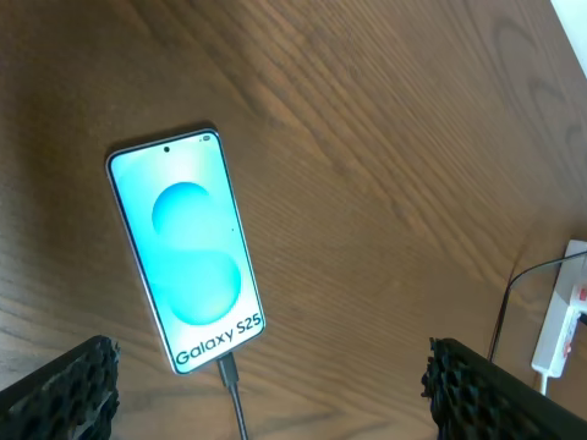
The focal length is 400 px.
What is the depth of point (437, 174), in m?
0.390
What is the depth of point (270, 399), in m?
0.304
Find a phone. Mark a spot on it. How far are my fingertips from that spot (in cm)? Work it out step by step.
Where the fingertips would meet: pixel (267, 361), depth ≈ 9.5 cm
Phone: pixel (168, 171), depth ≈ 22.9 cm
Forward = object depth - fingertip depth = 22.9 - 9.5 = 13.4 cm
Right of the fingertips ≈ -5.8 cm
Down from the fingertips ≈ -6.2 cm
Straight-line distance = sqrt(forward^2 + right^2 + down^2) = sqrt(13.4^2 + (-5.8)^2 + (-6.2)^2) = 15.9 cm
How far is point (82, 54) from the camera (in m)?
0.204
